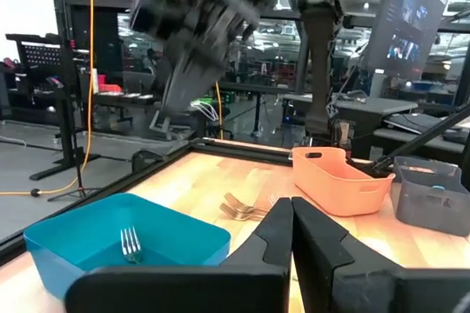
fingertips to the fork near [131, 248] under 0.2 m? Return a boolean. false
Estimate the gripper-frame move that brings the fingertips to the blue container near [73, 240]. 0.237 m to the left, 0.150 m down, 0.183 m forward
How far across, left or right, is the orange container near [344, 190] from the jaws? 0.132 m to the right
What's the distance to the orange container near [344, 190] from the camera position? approximately 0.497 m
